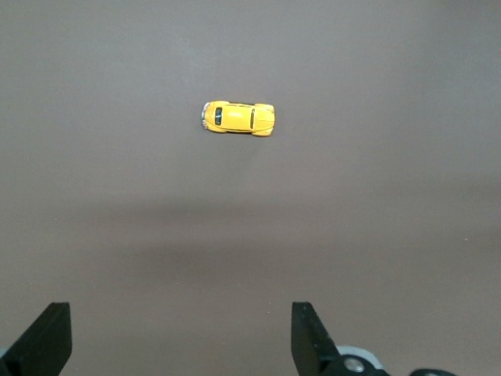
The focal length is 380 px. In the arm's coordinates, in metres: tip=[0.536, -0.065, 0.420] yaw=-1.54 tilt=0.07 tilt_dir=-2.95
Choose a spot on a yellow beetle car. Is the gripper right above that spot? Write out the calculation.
Yellow beetle car: at (221, 115)
Spot straight below the gripper: (196, 163)
Offset right in the picture: about 0.038 m
Offset up in the picture: about 0.074 m
Picture right, in the arm's axes = (cos(yaw), sin(yaw)) = (cos(-1.54), sin(-1.54)) = (0.031, -1.000)
Picture up, in the arm's axes = (-sin(yaw), cos(yaw)) = (1.000, 0.031)
Move = offset right * picture right + offset up * picture up = 0.038 * (0.031, -1.000) + 0.074 * (1.000, 0.031) = (0.075, -0.036) m
Target = tip + move = (0.536, -0.065) + (0.075, -0.036) = (0.611, -0.101) m
Distance to move = sqrt(0.075^2 + (-0.036)^2) = 0.083 m
Lined up (within 0.02 m)? 0.083 >= 0.02, so no
